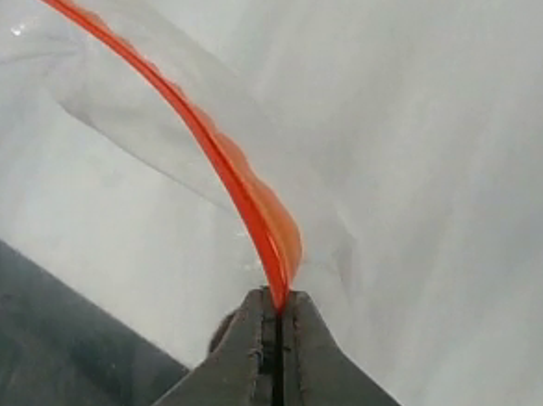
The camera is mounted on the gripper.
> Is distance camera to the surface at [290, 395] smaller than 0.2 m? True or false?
true
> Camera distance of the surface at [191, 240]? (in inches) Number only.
16.5
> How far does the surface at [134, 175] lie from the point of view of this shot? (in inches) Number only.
17.9
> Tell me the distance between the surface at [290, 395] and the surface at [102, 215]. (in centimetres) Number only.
38.9
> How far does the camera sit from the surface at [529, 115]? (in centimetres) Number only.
32.4
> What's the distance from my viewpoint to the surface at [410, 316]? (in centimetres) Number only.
33.8
